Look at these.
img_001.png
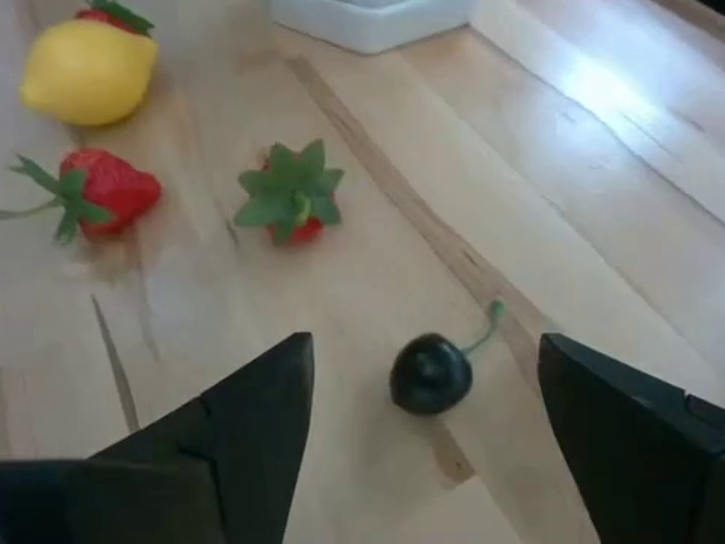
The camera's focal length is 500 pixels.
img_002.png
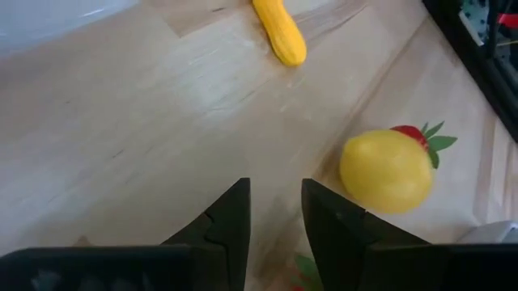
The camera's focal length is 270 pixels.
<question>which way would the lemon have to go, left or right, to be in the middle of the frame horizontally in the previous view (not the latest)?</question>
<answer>right</answer>
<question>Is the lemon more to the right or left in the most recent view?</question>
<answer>right</answer>
